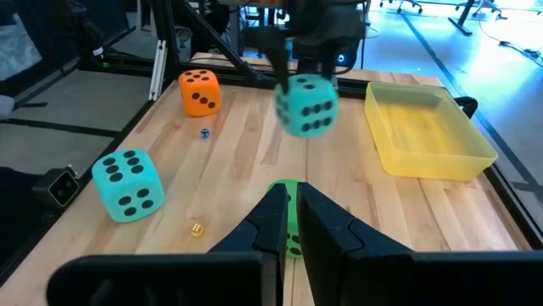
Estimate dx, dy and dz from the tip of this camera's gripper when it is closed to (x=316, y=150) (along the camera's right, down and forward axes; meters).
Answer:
(0.085, -0.019, 0.455)

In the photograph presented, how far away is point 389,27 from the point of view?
382.9 centimetres

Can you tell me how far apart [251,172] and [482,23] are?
510.8 centimetres

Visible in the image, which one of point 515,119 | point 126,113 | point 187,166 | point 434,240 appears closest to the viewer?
point 434,240

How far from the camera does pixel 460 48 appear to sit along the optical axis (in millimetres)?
3349

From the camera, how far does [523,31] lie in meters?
3.72

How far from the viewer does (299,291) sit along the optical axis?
355 millimetres

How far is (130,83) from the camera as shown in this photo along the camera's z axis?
240.6cm

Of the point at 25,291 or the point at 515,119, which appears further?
the point at 515,119

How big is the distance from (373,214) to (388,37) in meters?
3.67

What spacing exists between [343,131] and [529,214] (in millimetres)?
343

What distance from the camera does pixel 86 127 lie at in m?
1.93

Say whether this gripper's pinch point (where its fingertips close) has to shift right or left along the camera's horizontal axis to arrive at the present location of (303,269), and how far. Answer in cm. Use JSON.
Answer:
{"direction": "right", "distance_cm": 3.6}

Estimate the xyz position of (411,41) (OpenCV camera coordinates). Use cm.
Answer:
(179.2, -138.2, 345.4)

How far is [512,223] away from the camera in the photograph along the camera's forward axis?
0.45 m

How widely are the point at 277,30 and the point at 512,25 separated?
5.14 meters

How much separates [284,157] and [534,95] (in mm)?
3177

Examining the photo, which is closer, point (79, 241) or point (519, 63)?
point (79, 241)

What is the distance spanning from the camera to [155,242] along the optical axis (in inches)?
15.61

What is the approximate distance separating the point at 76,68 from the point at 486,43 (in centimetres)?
474.4

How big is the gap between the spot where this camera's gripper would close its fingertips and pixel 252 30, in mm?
310

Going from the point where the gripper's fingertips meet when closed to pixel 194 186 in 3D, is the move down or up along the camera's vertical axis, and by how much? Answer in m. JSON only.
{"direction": "down", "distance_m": 0.043}

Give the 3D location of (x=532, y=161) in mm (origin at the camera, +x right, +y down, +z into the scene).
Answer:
(1773, 68, 1845)

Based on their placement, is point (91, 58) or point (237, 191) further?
point (91, 58)

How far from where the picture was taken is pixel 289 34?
38.2cm

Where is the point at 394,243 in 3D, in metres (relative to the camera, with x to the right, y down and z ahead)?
(0.029, 0.021, 0.063)

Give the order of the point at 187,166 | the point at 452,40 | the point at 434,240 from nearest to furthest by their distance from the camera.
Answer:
the point at 434,240, the point at 187,166, the point at 452,40
